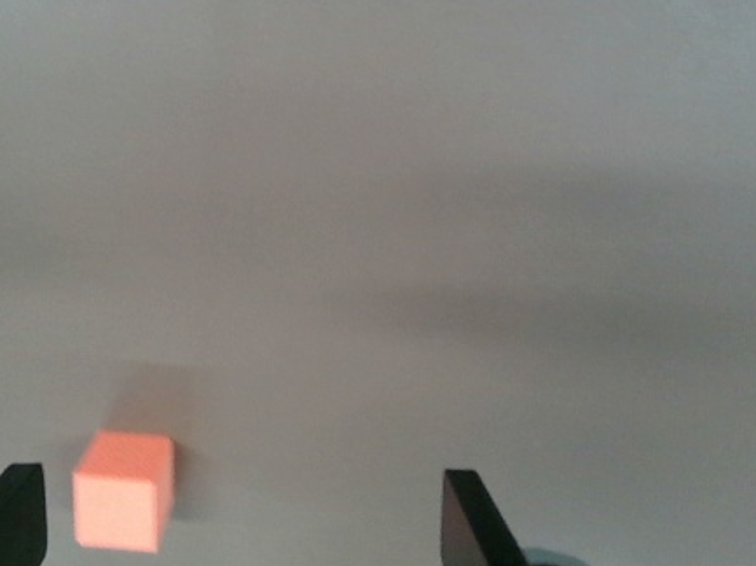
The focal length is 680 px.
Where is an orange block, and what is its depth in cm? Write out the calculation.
Position in the image: (124, 472)
Opposite edges: (123, 434), (123, 549)
Apparent size = 549 - 434 = 115 px
Actual size ~ 8.5 cm
Distance from the camera = focal length * actual size / apparent size = 680 * 8.5 / 115 = 50.3 cm
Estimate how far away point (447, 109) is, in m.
0.46
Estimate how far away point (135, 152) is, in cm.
47.8
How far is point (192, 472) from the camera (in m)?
0.56
